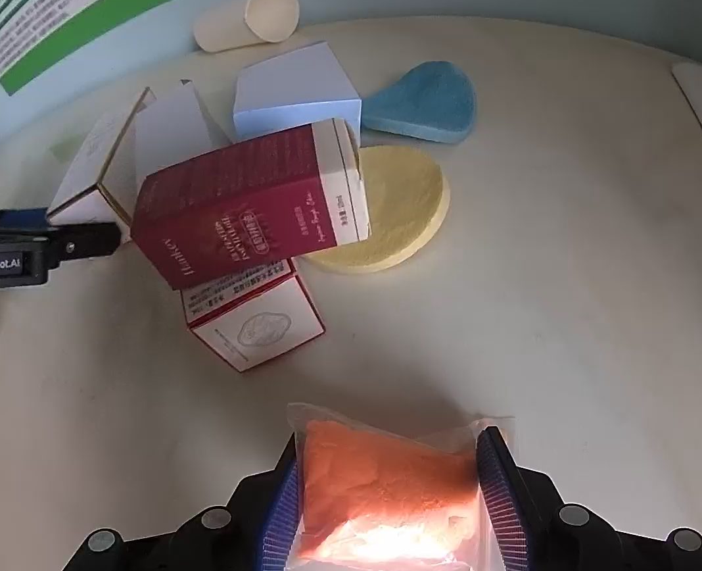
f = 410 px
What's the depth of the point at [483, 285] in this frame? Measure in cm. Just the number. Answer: 15.4
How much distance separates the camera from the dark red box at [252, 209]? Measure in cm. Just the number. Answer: 10.9
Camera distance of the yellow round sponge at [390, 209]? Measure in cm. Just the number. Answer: 17.1
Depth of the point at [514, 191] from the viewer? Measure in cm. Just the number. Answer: 17.5
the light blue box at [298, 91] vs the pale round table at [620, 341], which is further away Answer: light blue box
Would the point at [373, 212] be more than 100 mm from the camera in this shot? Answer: Yep
